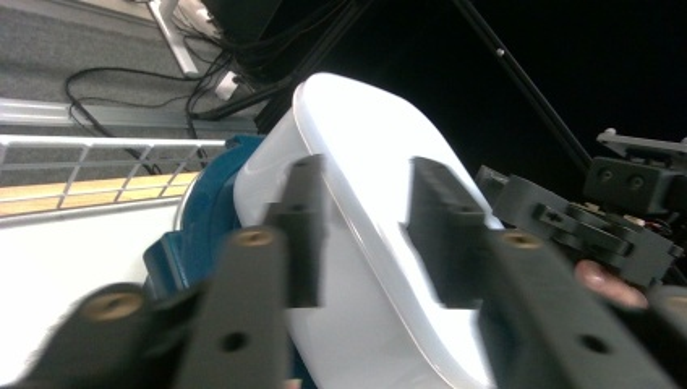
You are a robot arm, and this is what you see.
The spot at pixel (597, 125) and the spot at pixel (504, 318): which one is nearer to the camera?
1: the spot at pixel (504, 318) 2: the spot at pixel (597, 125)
1: the spot at pixel (504, 318)
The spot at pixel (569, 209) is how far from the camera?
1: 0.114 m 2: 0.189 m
2: 0.189 m
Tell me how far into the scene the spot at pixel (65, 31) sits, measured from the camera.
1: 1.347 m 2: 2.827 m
1: 1.347 m
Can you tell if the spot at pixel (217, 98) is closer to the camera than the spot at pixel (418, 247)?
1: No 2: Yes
1: No
